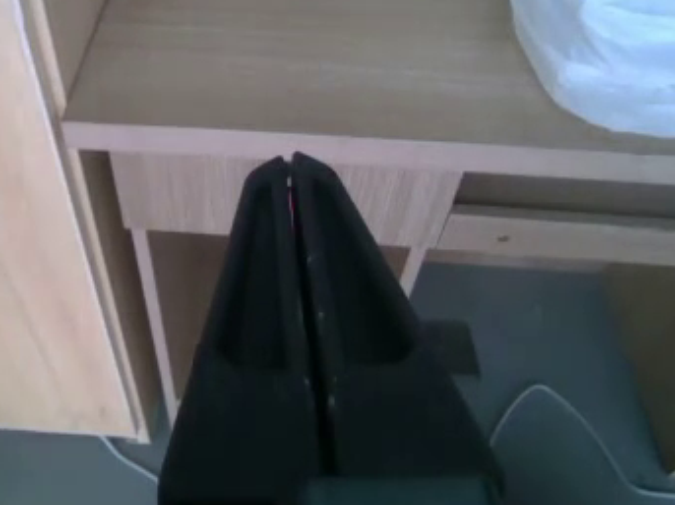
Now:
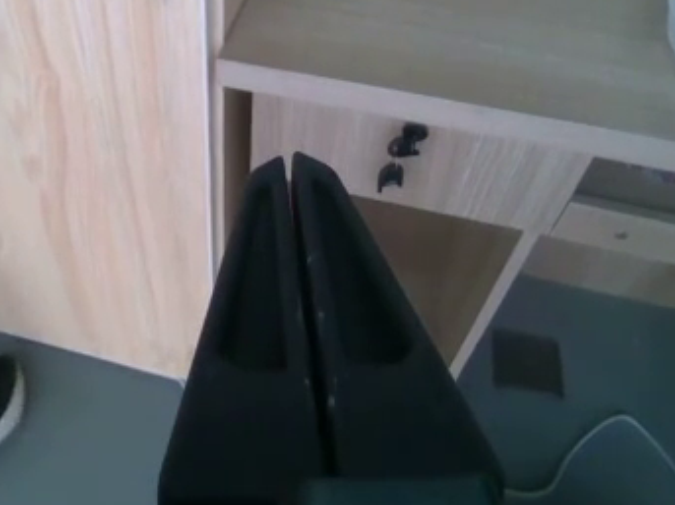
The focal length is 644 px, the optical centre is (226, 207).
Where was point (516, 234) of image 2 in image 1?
[404, 251]
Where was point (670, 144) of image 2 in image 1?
[532, 151]
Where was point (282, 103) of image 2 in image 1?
[141, 158]
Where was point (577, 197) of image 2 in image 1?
[455, 209]
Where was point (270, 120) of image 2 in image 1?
[133, 177]
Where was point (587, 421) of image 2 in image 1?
[504, 398]
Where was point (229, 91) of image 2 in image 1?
[83, 153]
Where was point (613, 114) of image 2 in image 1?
[474, 127]
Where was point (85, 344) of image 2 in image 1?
out of view
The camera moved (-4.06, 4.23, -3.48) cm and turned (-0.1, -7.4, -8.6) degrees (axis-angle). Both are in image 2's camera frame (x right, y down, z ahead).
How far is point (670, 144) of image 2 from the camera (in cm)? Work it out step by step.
Same point in image 1: (532, 151)
Lens distortion: small
Corrected for the turn = (532, 151) rotated by (0.1, 7.4, 8.6) degrees = (647, 202)
Disparity in y = 202 − 144 = 58 px
Pixels from centre = 202 − 207 = -5 px
Depth = (focal length × move down − pixels from centre × move ahead) ÷ disparity = (644 × 4.23 − (-5) × (-3.48)) ÷ 58 = (2724.12 − 17.4) ÷ 58 = 2706.72 ÷ 58 = 46.7 cm
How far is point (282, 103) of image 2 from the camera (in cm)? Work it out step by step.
Same point in image 1: (141, 158)
Lens distortion: small
Corrected for the turn = (141, 158) rotated by (0.1, 7.4, 8.6) degrees = (233, 151)
Disparity in x = 233 − 282 = -49 px
Pixels from centre = 233 − 226 = 7 px
Depth = (focal length × move right − pixels from centre × move ahead) ÷ disparity = (644 × (-4.06) − 7 × (-3.48)) ÷ (-49) = (-2614.64 − (-24.36)) ÷ (-49) = -2590.28 ÷ (-49) = 52.9 cm
